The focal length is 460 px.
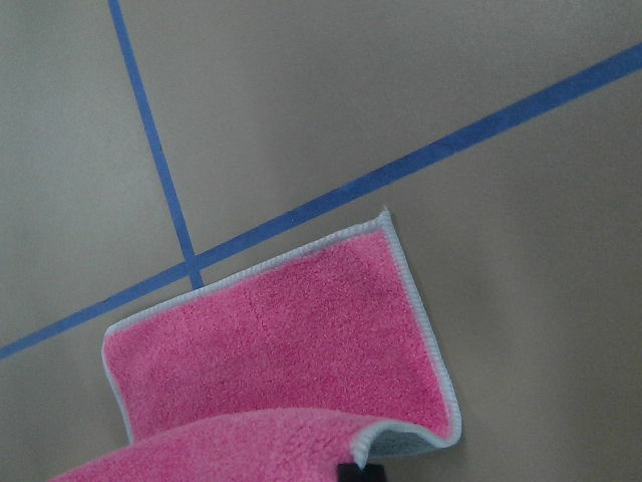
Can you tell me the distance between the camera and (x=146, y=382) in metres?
0.335

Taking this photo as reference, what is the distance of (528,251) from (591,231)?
0.090 ft

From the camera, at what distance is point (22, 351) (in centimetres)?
41.2

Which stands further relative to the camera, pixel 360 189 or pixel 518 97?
pixel 360 189

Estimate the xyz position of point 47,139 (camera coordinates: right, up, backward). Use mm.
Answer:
(-231, 84, -389)

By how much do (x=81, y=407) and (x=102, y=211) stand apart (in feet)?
0.526

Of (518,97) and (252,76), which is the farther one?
(252,76)

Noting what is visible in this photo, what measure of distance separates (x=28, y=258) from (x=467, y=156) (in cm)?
37.8

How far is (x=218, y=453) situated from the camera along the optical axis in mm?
194

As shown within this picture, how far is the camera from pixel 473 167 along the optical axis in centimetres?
22.7

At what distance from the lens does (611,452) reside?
20.2 centimetres

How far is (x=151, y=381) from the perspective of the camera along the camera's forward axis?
1.092ft

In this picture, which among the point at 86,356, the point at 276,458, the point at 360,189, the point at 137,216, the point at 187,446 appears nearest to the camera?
the point at 276,458

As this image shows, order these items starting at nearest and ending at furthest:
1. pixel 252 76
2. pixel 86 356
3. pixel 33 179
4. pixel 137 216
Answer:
1. pixel 252 76
2. pixel 137 216
3. pixel 86 356
4. pixel 33 179

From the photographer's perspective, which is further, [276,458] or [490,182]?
[490,182]

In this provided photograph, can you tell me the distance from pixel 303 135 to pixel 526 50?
0.123 metres

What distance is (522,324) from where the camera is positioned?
0.716 ft

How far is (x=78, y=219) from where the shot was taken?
1.218 feet

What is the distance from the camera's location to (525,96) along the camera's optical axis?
0.216m

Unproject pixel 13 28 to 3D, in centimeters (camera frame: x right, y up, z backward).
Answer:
(-27.5, 18.8, -41.0)

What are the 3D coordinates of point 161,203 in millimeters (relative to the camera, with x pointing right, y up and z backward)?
(-113, 25, -327)

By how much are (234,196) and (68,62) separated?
0.204 metres

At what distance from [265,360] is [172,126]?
0.564 ft
